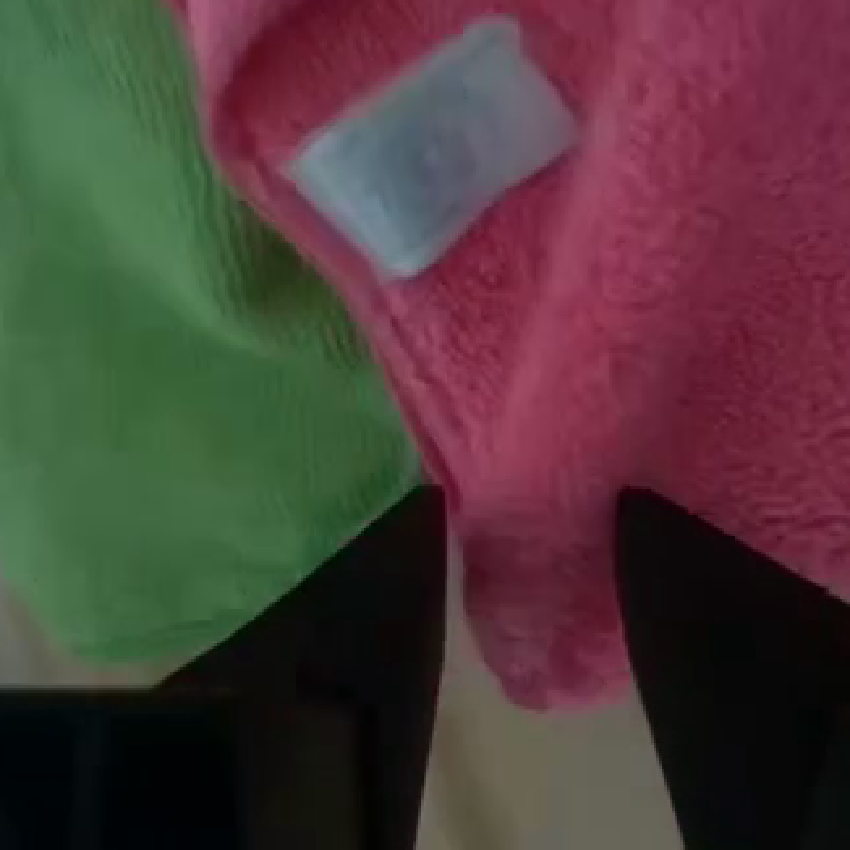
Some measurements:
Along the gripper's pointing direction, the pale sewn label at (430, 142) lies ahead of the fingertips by 13 mm.
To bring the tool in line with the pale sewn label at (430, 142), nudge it left.
